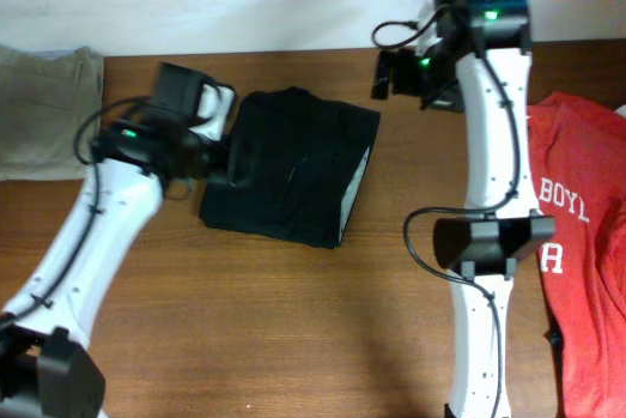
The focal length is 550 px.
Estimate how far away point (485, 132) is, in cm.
58.7
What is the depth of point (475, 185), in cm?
61.1
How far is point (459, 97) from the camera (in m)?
0.763
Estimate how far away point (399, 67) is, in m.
0.752
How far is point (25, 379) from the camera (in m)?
0.465
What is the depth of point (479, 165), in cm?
60.4
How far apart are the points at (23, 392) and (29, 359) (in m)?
0.035
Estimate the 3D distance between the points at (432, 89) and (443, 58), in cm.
6.5
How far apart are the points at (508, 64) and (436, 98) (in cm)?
17.8
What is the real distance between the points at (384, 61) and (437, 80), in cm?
9.2
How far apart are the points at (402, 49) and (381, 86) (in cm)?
5.7
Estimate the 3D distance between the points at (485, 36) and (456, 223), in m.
0.203
